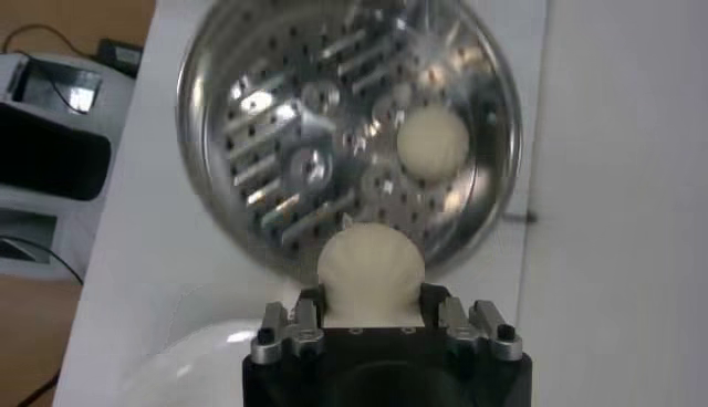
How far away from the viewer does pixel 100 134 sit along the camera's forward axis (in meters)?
0.93

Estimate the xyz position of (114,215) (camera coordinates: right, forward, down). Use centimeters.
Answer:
(-30.9, 46.1, 0.6)

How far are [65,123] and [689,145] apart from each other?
1199 mm

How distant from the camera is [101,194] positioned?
3.002 feet

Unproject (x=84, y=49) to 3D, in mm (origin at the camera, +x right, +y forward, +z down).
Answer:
(-876, 1161, -519)

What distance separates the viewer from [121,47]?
1.16 m

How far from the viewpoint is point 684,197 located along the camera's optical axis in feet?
1.19

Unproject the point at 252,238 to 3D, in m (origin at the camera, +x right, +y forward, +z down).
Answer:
(-0.099, 0.347, 0.027)

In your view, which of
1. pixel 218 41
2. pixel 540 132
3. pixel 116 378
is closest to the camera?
pixel 218 41

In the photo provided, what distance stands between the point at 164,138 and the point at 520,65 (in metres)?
0.56

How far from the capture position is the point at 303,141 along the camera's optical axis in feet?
1.21

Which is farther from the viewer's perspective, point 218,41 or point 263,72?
point 263,72

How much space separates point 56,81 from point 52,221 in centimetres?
38.8

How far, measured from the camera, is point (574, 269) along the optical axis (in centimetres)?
47.1

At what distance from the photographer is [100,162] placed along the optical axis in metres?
0.91

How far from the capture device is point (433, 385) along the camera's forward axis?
0.423 feet

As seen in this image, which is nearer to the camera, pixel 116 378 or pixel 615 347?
pixel 615 347

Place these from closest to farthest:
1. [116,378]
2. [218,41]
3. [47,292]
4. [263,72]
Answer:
1. [218,41]
2. [263,72]
3. [116,378]
4. [47,292]

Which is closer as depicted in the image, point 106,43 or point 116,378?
point 116,378

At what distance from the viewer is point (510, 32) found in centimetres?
59.6

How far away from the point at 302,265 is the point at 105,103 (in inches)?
36.89

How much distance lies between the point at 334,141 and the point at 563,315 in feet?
1.23

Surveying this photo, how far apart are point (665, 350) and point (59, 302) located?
55.12 inches
